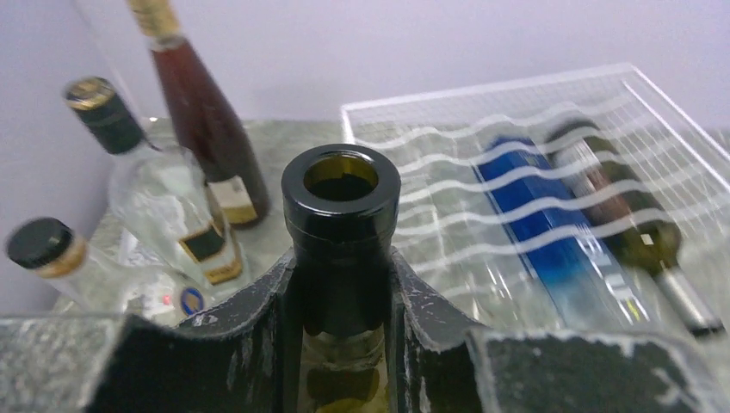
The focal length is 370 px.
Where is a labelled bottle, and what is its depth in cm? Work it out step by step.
Pixel: (206, 122)
Opposite edges: (172, 123), (222, 93)
Apparent size = √((222 − 172)² + (123 − 93)²) = 58 px
Physical size ≈ 5.6 cm
Depth = focal length × physical size ÷ apparent size = 370 × 5.6 ÷ 58 = 35.7 cm
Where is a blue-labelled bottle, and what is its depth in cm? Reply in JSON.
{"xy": [589, 286], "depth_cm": 36.7}
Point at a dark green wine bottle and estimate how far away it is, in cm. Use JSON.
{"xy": [645, 247], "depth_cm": 41.3}
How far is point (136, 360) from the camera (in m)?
0.036
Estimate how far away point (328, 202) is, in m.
0.098
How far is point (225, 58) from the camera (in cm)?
54.8
